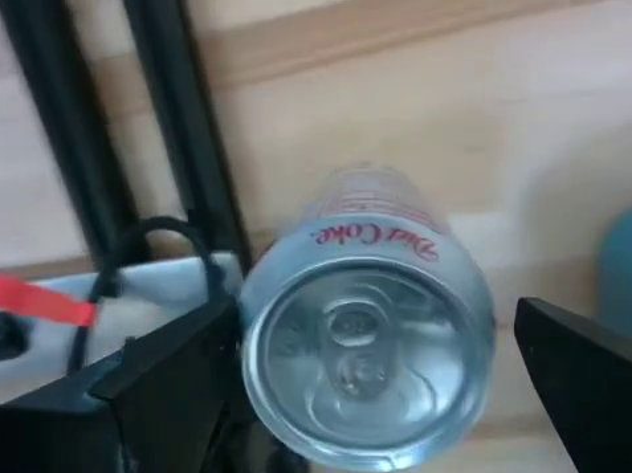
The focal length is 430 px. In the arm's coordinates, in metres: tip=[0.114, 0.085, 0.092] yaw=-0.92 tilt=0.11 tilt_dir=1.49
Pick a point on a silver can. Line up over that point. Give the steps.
Silver can: at (363, 347)
Where the gripper would land: (379, 315)
Offset right in the picture ≈ -0.003 m
Offset up in the picture ≈ -0.003 m
Picture right, in the arm's axes = (cos(yaw), sin(yaw)) = (cos(-0.92), sin(-0.92)) = (0.606, -0.796)
Picture up, in the arm's axes = (-sin(yaw), cos(yaw)) = (0.796, 0.606)
Move = offset right * picture right + offset up * picture up = -0.003 * (0.606, -0.796) + (-0.003) * (0.796, 0.606) = (-0.004, 0.001) m
Target = tip + move = (0.114, 0.085) + (-0.004, 0.001) = (0.110, 0.086) m
Distance to move = sqrt((-0.004)^2 + 0.001^2) = 0.004 m
Lined up to begin with (within 0.02 m)? 0.004 < 0.02, so yes
